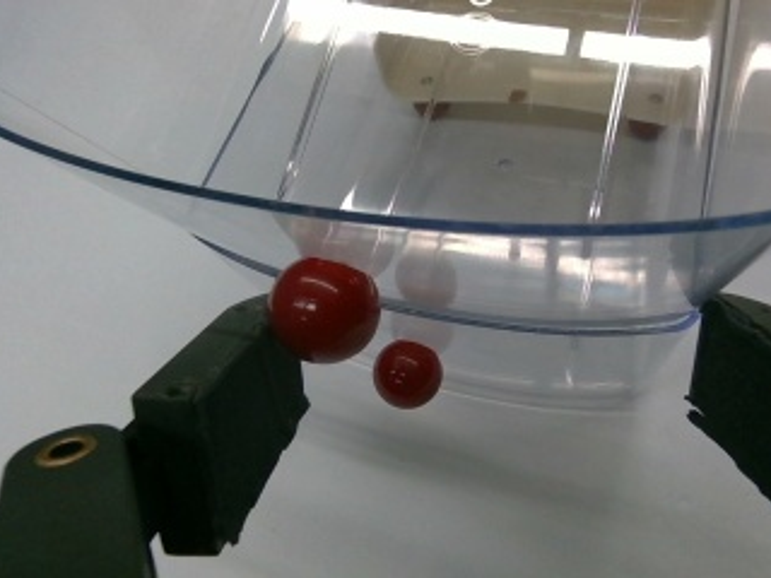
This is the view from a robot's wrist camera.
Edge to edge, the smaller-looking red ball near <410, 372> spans 1.7 centimetres.
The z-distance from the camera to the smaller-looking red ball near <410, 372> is 12.8 centimetres.
